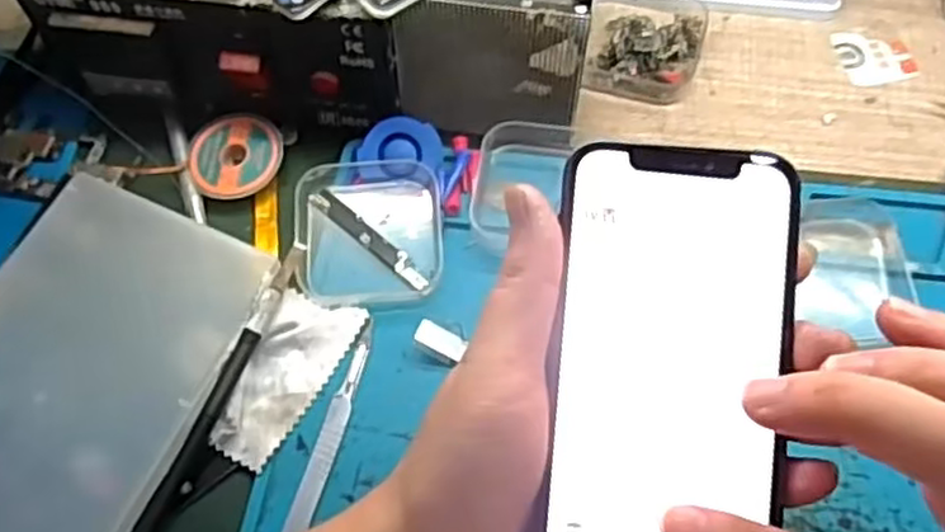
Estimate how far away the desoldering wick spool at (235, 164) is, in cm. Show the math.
Edge pixels: (186, 159), (283, 159)
Real span ≈ 4.6 cm
Span in pixels = 283 - 186 = 97 px
Focal length ≈ 870 px
Distance from the camera = focal length · real span / span in pixels = 870 · 4.6 / 97 = 41.3 cm
